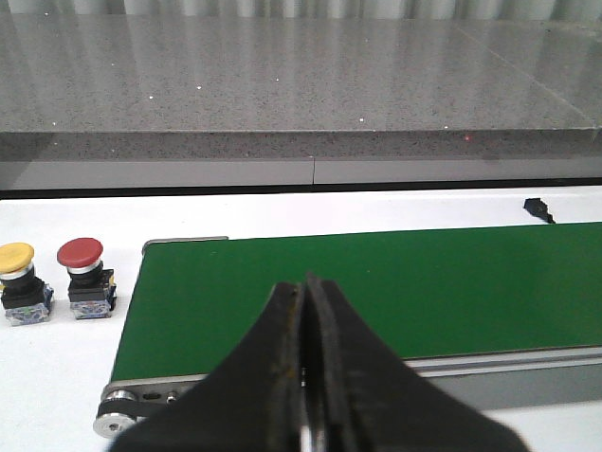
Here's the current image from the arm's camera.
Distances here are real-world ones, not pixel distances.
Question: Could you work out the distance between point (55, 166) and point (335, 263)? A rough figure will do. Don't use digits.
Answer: four hundred five millimetres

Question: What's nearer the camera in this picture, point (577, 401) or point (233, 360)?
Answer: point (233, 360)

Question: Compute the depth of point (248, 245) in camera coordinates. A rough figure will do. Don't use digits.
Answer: four hundred forty-four millimetres

